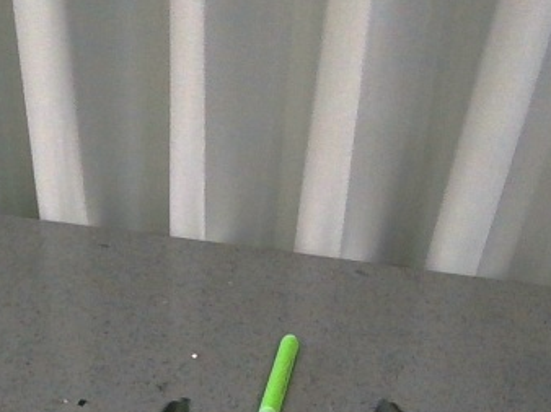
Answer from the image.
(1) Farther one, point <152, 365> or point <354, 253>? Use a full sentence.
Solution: Looking at point <152, 365> and point <354, 253>, the one further back is point <354, 253>.
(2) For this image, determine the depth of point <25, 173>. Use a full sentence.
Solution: The z-distance from the camera to point <25, 173> is 75.5cm.
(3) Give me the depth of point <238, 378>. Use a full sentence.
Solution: The camera is separated from point <238, 378> by 51.6cm.
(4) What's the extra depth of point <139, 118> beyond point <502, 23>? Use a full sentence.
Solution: The difference in camera distance, point <139, 118> minus point <502, 23>, is 10.2cm.
